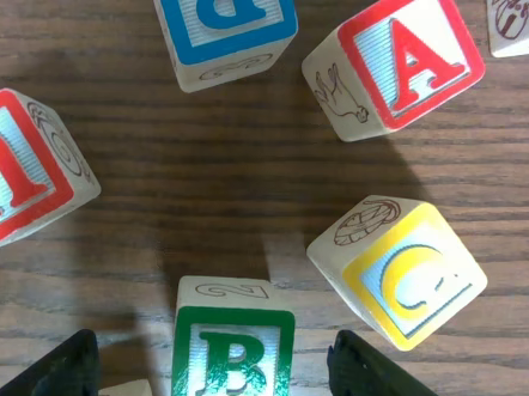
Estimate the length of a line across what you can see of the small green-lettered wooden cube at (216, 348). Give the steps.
True span ≈ 3.0 cm
Opposite edges: (175, 345), (291, 354)
Apparent span = √((291 − 175)² + (354 − 345)²) = 116 px
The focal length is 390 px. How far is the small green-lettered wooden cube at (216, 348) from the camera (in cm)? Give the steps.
Depth = focal length × true span ÷ apparent span = 390 × 3.0 ÷ 116 = 10.1 cm
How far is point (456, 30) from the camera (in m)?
0.094
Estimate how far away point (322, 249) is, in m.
0.116
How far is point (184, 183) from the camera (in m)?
0.123
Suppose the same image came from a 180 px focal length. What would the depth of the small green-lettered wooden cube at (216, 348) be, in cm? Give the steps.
Depth = focal length × true span ÷ apparent span = 180 × 3.0 ÷ 116 = 4.7 cm
